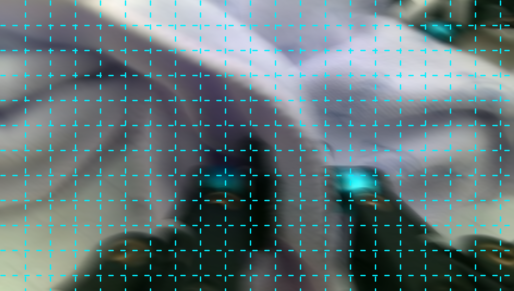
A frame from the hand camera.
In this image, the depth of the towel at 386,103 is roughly 8.7 cm.
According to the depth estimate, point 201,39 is 6.3 cm from the camera.
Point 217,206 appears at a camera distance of 6.5 cm.
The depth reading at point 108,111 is 9.5 cm.
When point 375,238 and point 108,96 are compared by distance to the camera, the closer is point 375,238.
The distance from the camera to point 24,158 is 9.5 cm.
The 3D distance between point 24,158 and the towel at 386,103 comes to 13.0 cm.
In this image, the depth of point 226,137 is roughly 8.9 cm.
